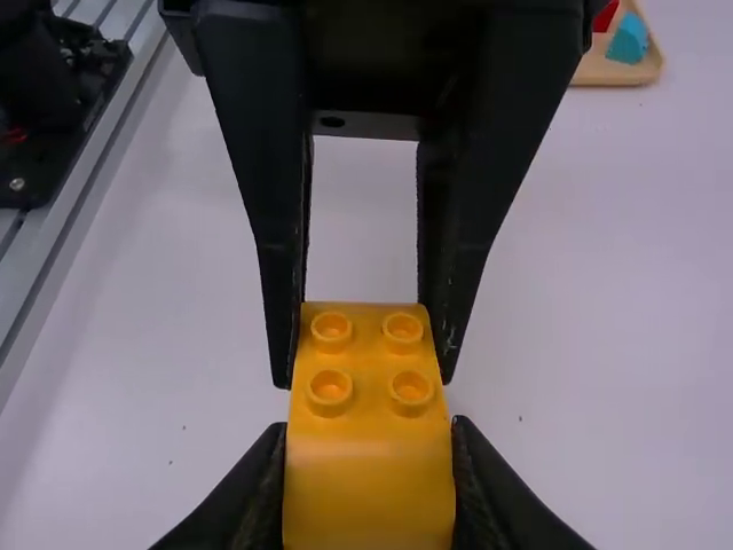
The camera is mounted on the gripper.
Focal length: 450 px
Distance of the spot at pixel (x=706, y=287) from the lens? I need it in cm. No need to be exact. The camera is 32 cm from the spot at pixel (x=706, y=287).
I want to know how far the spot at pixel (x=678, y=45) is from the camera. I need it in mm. It's 469 mm away.
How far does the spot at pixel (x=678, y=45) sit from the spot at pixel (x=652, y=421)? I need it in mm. roughly 418 mm
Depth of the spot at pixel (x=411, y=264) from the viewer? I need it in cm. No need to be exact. Somewhere near 33 cm.
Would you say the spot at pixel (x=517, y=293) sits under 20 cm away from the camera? No
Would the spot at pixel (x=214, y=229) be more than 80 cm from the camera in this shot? No
